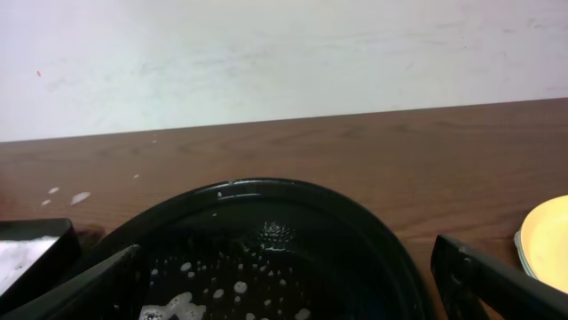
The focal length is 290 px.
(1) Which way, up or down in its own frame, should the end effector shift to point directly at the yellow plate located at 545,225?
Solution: Go down.
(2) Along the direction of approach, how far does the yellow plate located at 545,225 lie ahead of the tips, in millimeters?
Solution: Estimated 160 mm.
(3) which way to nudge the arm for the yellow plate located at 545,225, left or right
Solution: Right, that's it.
